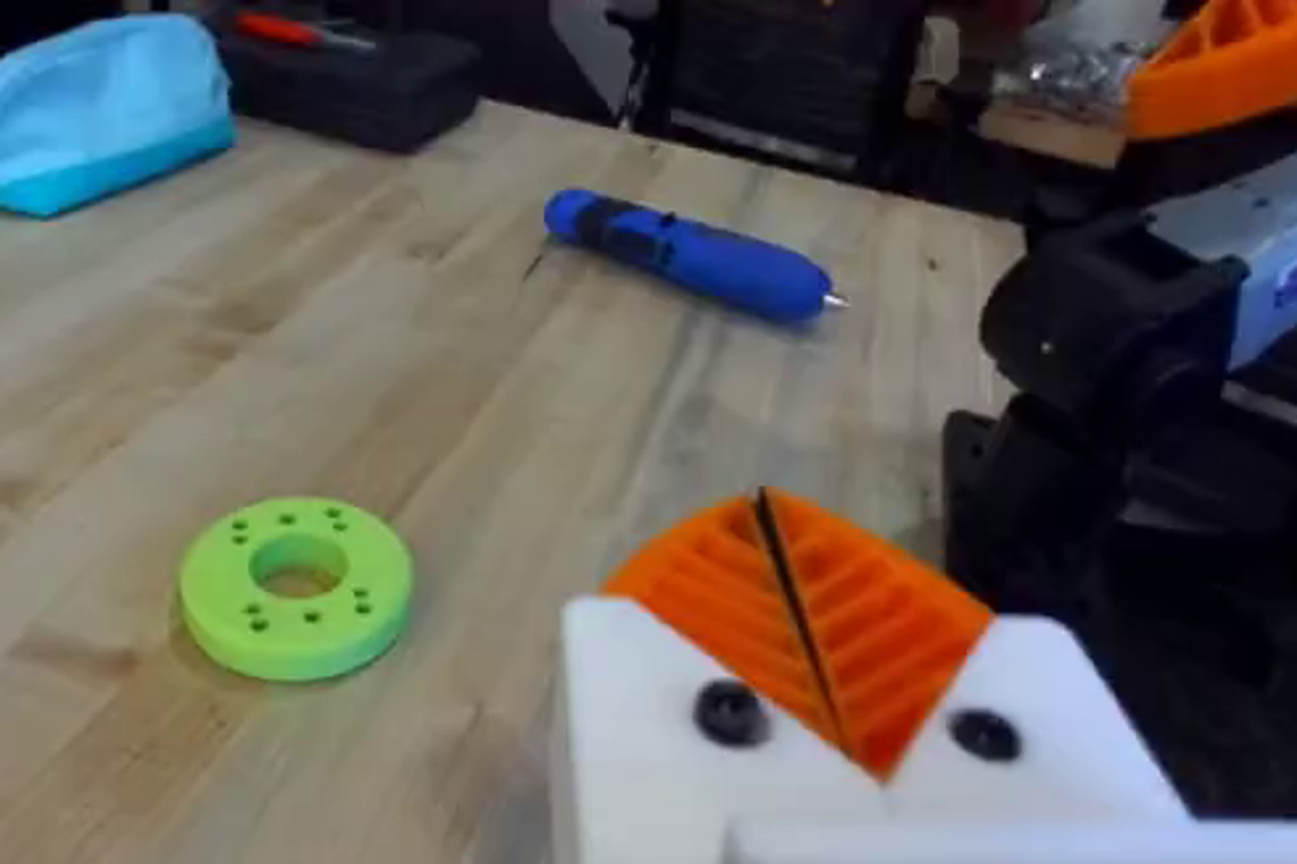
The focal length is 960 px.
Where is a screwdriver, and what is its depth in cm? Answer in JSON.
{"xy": [690, 257], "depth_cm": 63.4}
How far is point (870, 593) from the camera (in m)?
0.13
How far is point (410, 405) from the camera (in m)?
0.51
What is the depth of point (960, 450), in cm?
51.1
